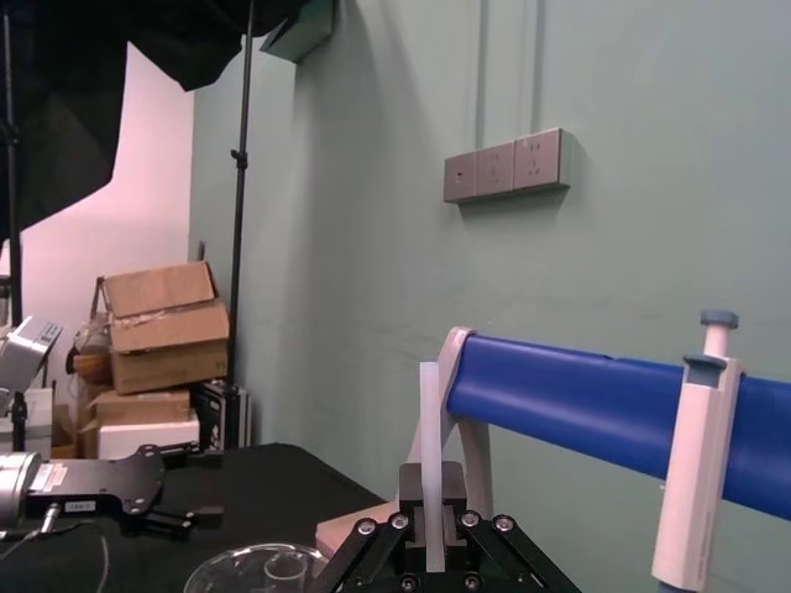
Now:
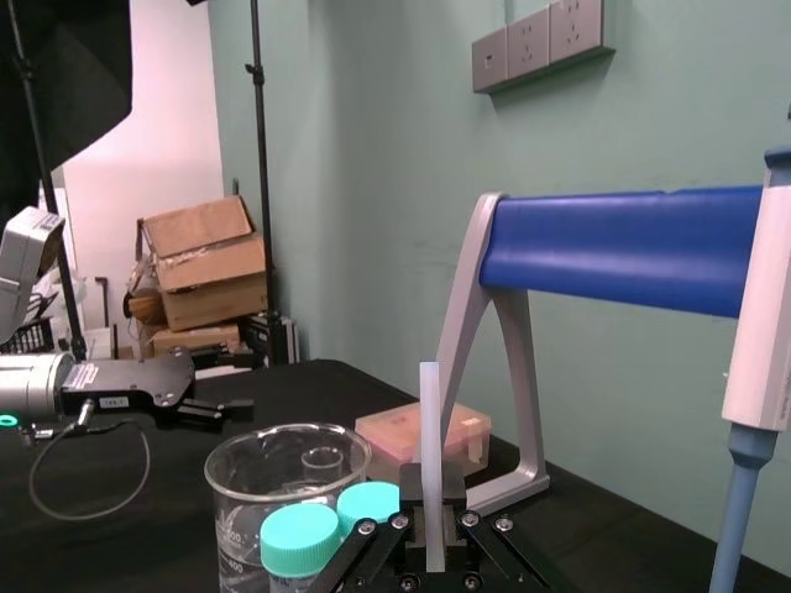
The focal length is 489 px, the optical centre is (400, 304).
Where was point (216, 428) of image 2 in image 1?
[183, 536]
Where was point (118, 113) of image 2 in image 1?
[97, 181]
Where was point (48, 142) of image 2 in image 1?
[22, 204]
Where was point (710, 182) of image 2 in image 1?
[648, 310]
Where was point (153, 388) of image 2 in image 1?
[123, 493]
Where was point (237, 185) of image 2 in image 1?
[203, 248]
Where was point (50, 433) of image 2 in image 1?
[3, 534]
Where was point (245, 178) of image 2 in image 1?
[212, 244]
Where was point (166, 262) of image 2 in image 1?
[122, 322]
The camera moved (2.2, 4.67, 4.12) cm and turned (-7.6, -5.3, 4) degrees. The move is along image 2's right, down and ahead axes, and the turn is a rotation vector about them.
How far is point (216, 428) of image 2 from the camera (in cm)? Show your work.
Same point in image 1: (183, 536)
Lens distortion: small
Corrected for the turn = (183, 536) rotated by (7.6, 5.3, -4) degrees = (258, 466)
Shift in x = 258 - 216 = 42 px
Pixels from centre = 258 - 400 = -142 px
Depth = (focal length * move right - pixels from centre * move ahead) / shift = (489 * 2.2 - (-142) * 4.12) / 42 = (1075.8 - (-585.04)) / 42 = 1660.84 / 42 = 39.5 cm
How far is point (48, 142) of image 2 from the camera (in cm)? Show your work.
Same point in image 1: (22, 204)
Lens distortion: small
Corrected for the turn = (22, 204) rotated by (7.6, 5.3, -4) degrees = (71, 168)
Shift in y = 168 - 142 = 26 px
Pixels from centre = 168 - 304 = -136 px
Depth = (focal length * move down - pixels from centre * move ahead) / shift = (489 * 4.67 - (-136) * 4.12) / 26 = (2283.63 - (-560.32)) / 26 = 2843.95 / 26 = 109.4 cm
